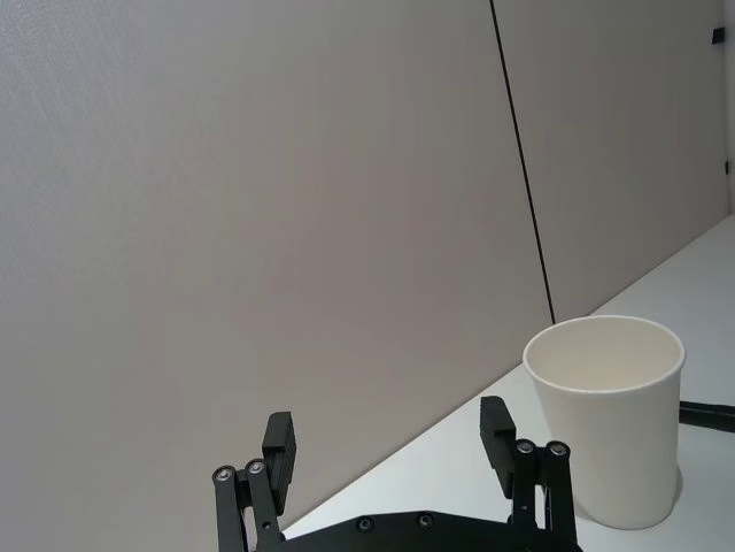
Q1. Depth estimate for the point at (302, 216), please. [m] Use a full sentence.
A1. The estimated depth of the point at (302, 216) from the camera is 0.335 metres.

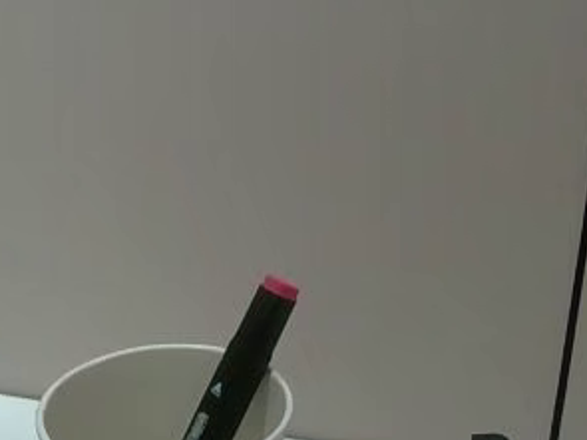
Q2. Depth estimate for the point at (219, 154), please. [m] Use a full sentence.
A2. The estimated depth of the point at (219, 154) from the camera is 0.405 metres.

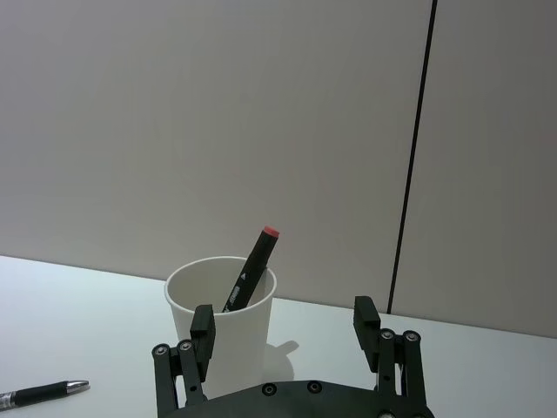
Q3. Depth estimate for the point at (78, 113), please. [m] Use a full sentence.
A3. The estimated depth of the point at (78, 113) from the camera is 0.421 metres.

